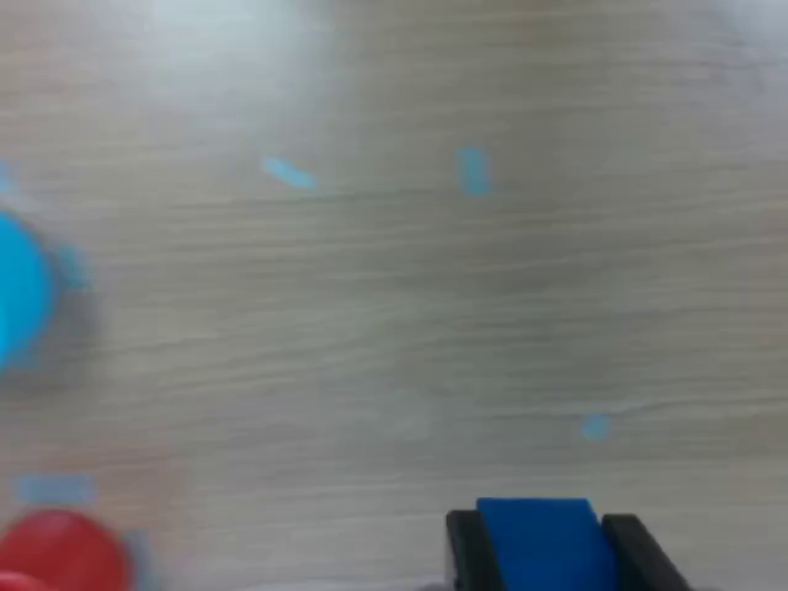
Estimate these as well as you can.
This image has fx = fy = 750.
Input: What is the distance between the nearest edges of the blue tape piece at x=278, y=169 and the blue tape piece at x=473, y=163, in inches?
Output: ~2.9 inches
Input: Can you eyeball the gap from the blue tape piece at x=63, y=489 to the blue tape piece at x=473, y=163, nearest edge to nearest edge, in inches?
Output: ~10.3 inches
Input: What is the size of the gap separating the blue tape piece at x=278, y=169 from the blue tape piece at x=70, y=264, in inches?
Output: ~4.2 inches
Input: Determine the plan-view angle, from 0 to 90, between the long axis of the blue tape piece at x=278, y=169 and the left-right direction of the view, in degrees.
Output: ~26°
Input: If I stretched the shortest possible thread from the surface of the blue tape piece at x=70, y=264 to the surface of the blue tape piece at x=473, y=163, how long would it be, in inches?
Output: ~7.8 inches
